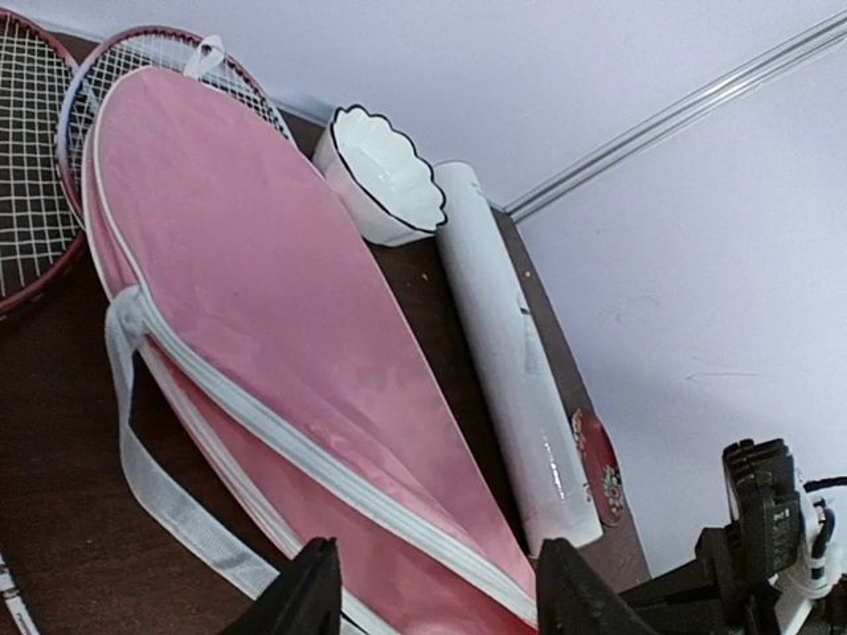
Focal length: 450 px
Input: How far does the hand have to reach forward to get level with the racket seen at x=163, y=46 (inches)? Return JSON.
Output: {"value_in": 9.7}
Input: wrist cam: the racket seen at x=163, y=46 above or below the jaws' center line, how far
(Unit: inches) Return JSON. Use signs: + is down.
Output: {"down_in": -7.1}
Input: How big is the sideways gap from the hand to the racket seen at x=163, y=46, and which way (inches)? Return JSON. Use signs: + is right.
Output: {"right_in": -8.2}
Input: Is the pink cloth seen at x=260, y=270 left or right of the robot hand? Return JSON.
Output: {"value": "left"}
Input: How much does the wrist need to advance for the fingertips to be even with the pink cloth seen at x=260, y=270 (inches)? Return JSON.
Output: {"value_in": 6.4}
Input: In image space from the wrist cam, does the gripper go up or down toward the pink cloth seen at x=260, y=270? Return JSON.
Output: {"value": "up"}
